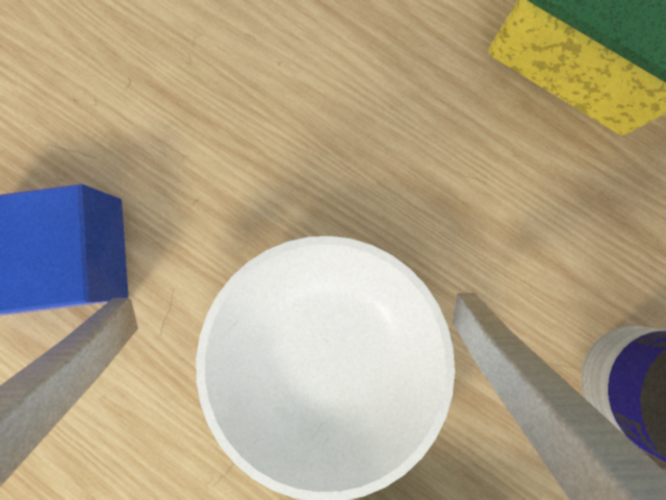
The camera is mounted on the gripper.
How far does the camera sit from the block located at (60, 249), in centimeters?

13.1 cm

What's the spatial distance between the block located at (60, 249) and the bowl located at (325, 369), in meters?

0.106 m

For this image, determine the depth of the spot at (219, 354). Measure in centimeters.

13.5 cm

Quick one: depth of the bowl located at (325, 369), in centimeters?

14.6 cm

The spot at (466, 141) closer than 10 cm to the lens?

no

